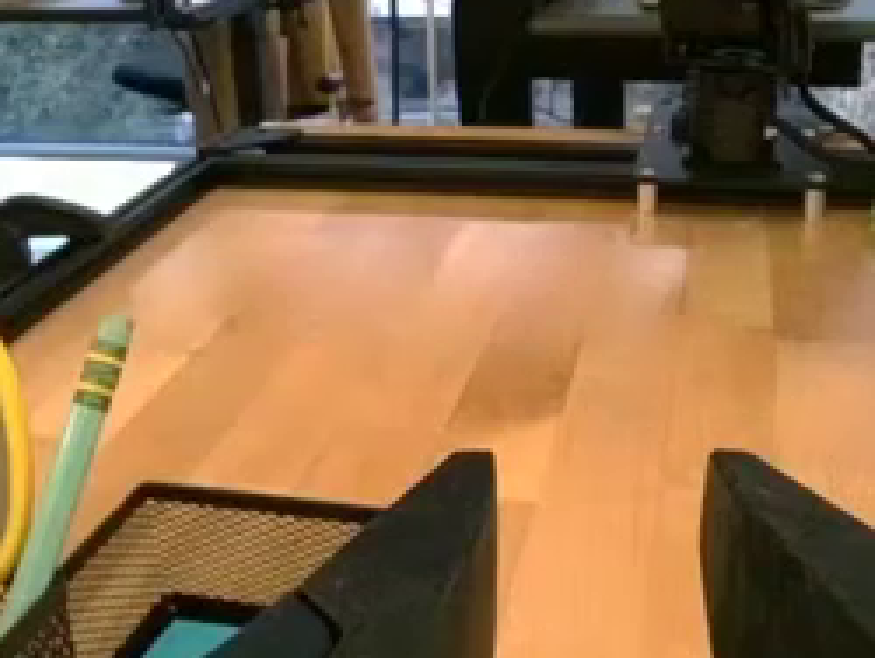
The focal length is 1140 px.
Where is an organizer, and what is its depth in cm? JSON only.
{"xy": [204, 551], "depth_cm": 38.4}
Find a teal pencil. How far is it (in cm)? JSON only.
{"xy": [113, 341], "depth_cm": 24.5}
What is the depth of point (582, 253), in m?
0.676
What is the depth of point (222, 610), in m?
0.371
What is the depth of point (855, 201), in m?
0.735
